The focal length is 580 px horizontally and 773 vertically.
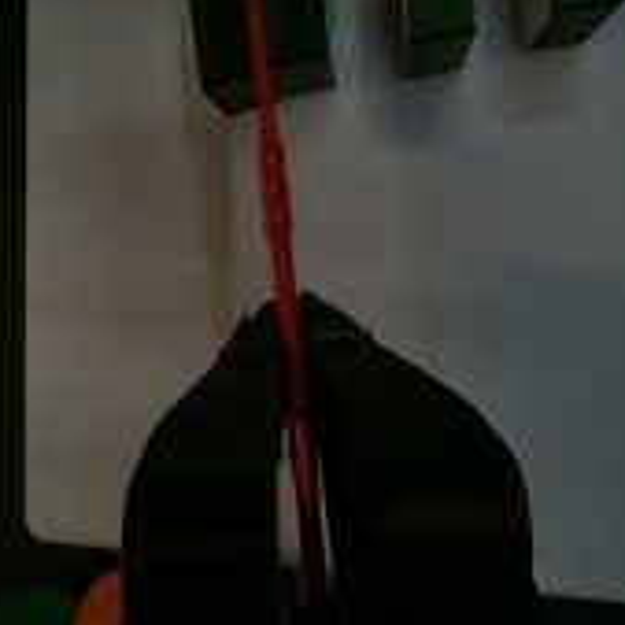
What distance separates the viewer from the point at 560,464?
0.699 feet

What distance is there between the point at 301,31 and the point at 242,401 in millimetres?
117

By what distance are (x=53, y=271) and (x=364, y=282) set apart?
13.0 cm

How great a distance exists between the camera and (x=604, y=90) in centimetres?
20.7

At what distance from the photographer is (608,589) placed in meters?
0.21

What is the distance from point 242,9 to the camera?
179mm

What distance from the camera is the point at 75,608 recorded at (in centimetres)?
23.7

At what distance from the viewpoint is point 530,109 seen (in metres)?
0.21

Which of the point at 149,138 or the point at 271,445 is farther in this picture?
the point at 149,138

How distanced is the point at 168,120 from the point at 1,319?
98 mm

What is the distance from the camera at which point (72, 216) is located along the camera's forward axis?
0.23m

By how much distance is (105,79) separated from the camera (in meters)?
0.23

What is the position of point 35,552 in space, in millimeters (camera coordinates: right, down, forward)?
(-117, 76, 241)

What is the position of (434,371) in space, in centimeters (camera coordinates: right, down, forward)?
(4.4, 1.6, 21.8)

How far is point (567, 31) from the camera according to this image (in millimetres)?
187

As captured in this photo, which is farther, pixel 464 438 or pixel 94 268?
pixel 94 268

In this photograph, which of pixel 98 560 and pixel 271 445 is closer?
pixel 271 445

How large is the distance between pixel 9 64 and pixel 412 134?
0.17 m

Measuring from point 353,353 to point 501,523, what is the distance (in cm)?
3.5

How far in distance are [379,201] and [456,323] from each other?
1.73 inches

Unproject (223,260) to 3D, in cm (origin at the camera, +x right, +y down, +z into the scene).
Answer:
(-3.5, -1.5, 22.7)
